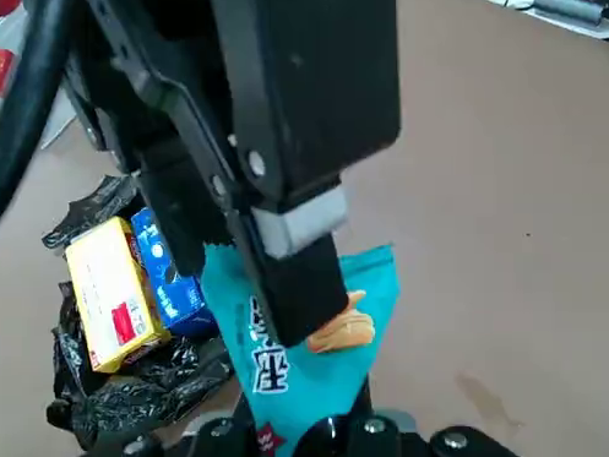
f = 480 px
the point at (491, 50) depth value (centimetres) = 66.2
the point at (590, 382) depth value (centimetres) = 46.4
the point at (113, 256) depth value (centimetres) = 66.7
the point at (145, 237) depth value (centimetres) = 64.9
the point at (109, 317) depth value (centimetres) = 62.7
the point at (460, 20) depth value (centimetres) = 70.2
